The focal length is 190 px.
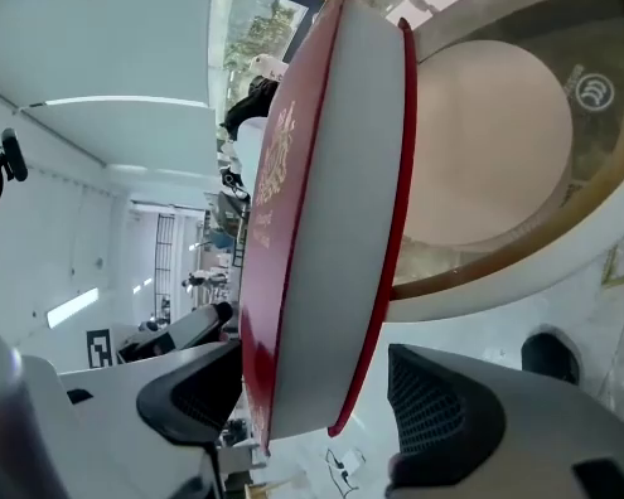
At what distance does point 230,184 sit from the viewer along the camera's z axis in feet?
6.243

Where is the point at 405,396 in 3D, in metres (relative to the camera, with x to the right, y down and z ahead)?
(0.039, 0.061, 0.063)

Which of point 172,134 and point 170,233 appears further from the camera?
point 170,233

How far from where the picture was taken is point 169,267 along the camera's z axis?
4317 millimetres

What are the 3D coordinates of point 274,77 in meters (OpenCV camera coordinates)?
(-0.151, -0.698, 0.614)

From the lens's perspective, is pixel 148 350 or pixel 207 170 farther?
pixel 207 170

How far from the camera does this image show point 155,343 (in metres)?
0.150

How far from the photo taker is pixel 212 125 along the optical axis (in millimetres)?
1216

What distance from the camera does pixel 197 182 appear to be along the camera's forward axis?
98.40 inches

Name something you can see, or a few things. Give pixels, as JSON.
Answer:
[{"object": "book", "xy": [323, 179]}]

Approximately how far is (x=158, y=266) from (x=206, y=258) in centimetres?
156.7

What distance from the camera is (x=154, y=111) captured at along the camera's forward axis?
95.2 centimetres

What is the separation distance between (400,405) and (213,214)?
319.6 centimetres

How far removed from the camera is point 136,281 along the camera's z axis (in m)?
4.034

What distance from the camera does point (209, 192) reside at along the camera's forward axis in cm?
263.8

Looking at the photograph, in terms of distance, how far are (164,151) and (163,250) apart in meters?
3.680

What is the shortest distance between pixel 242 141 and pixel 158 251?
518.7 cm

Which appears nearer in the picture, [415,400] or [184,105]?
[415,400]
